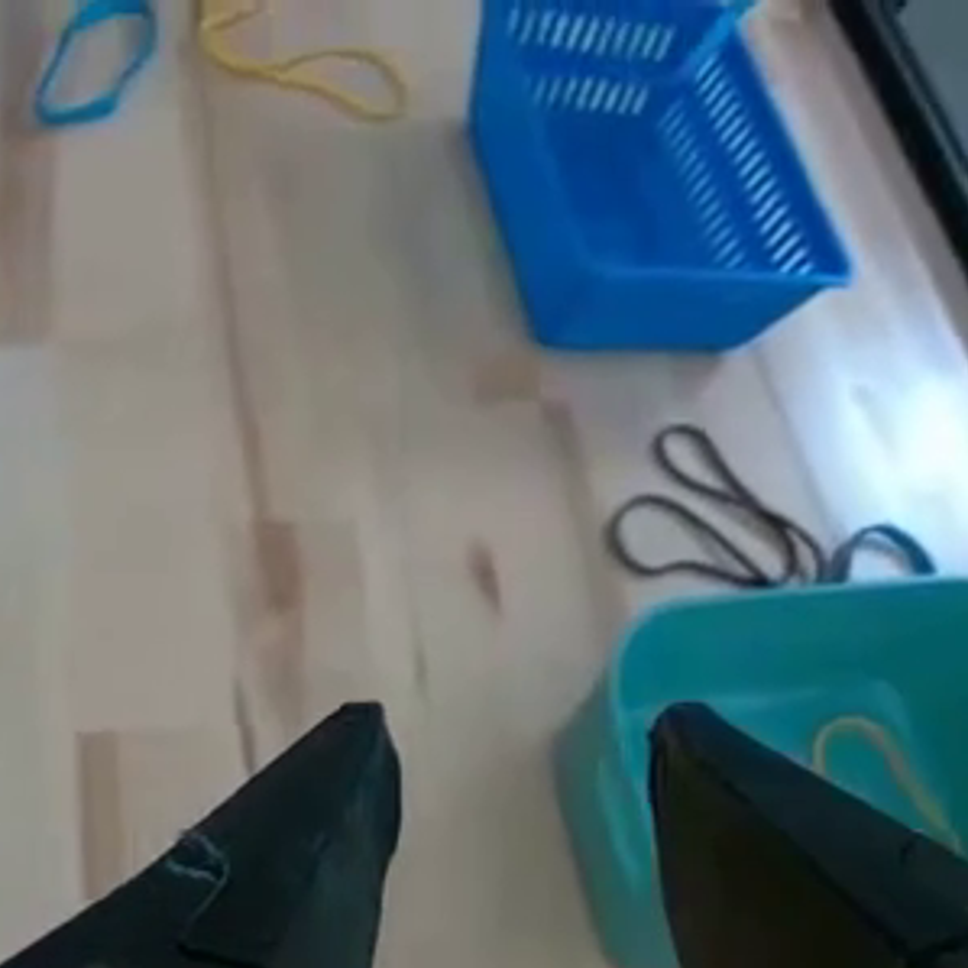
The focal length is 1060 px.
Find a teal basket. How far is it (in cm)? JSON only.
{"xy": [914, 652], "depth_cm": 34.0}
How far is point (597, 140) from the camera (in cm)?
45.2
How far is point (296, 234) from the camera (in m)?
0.38
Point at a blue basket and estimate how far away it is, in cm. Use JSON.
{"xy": [671, 241], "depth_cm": 43.8}
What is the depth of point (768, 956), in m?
0.08
